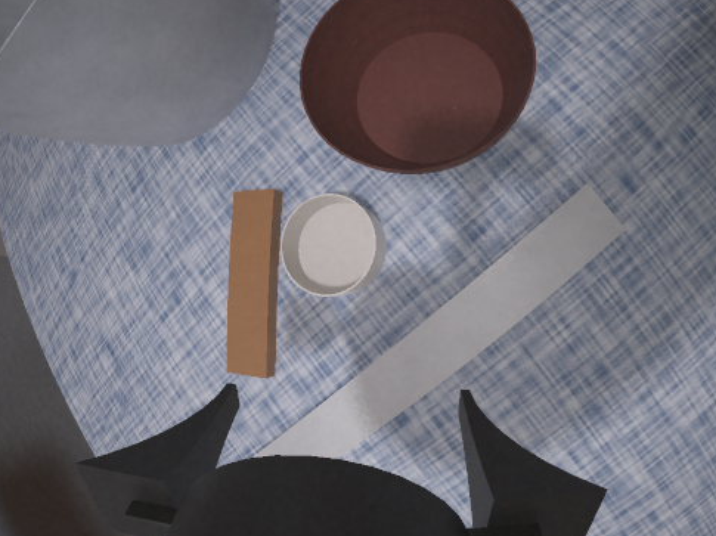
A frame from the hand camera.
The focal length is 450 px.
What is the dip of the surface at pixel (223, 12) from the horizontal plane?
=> ~81 deg
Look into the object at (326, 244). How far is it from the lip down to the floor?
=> ~20 millimeters
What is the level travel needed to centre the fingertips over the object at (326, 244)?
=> ~75 millimeters
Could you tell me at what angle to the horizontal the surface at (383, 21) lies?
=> ~67 deg
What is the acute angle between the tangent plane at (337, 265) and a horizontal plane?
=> ~0 deg
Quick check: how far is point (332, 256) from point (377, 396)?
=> ~86 millimeters
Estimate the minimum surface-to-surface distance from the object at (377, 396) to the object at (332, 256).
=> ~37 millimeters
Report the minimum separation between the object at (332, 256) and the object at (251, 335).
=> ~14 millimeters
